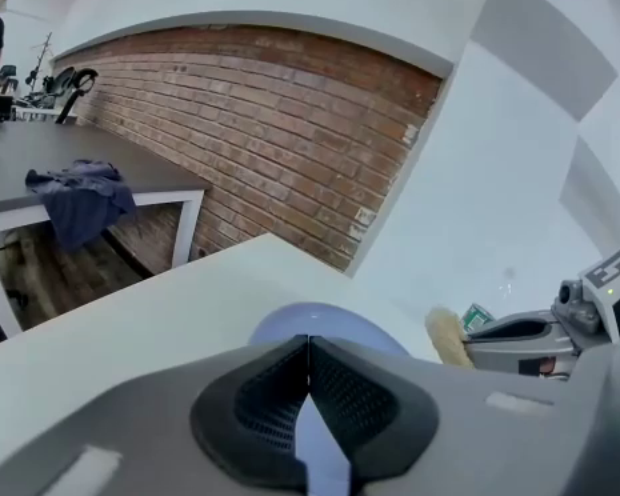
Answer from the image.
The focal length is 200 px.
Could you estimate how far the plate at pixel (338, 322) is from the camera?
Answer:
11.9 in.
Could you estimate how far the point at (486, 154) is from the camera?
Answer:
14.2 in.
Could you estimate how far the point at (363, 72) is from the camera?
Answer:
21.0 in.
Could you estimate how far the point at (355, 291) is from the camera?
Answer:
18.7 in.
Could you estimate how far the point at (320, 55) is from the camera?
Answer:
21.4 in.
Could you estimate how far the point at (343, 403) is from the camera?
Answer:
3.1 in.
